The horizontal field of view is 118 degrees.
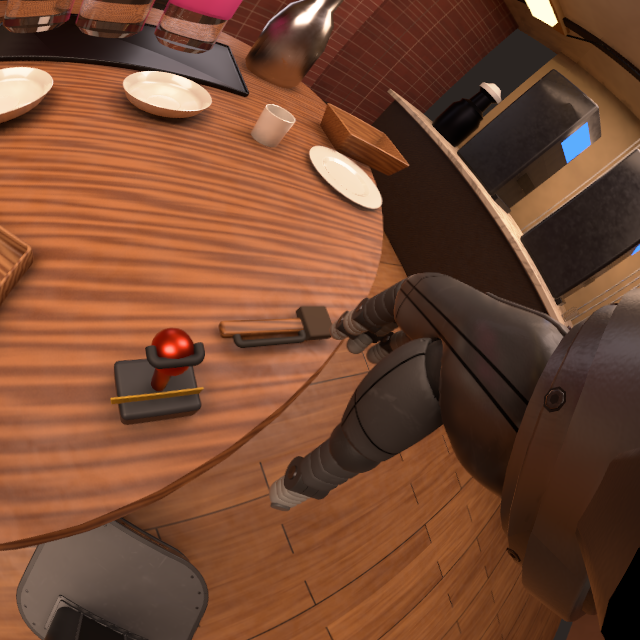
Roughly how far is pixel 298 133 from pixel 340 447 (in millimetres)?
954

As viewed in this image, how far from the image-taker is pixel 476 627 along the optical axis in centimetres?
110.5

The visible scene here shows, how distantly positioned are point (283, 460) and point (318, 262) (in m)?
0.87

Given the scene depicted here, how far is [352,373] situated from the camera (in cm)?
156.0

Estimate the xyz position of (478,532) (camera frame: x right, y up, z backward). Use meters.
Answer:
(1.048, -1.405, -1.527)

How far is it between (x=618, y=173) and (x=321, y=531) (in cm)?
267.5

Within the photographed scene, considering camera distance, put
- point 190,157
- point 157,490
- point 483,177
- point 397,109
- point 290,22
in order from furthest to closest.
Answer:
1. point 397,109
2. point 483,177
3. point 290,22
4. point 190,157
5. point 157,490

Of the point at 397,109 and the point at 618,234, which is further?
the point at 397,109

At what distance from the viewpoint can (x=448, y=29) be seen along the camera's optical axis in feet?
8.10

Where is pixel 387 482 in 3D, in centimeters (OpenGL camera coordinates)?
(32.9, -79.1, -134.6)

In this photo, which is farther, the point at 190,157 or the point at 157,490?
the point at 190,157

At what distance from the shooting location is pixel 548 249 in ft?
5.55

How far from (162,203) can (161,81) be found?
0.45m

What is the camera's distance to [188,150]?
1.668 ft

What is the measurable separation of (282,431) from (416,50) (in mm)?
4423

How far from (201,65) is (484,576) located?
9.919 ft

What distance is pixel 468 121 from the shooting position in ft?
7.08

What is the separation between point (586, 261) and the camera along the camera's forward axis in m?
1.48

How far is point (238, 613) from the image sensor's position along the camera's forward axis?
2.295 feet

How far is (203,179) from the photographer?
0.49 m

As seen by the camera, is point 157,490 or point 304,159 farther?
point 304,159

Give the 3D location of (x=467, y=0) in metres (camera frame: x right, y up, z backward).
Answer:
(1.816, 3.933, -2.025)

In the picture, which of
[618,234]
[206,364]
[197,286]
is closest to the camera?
[206,364]
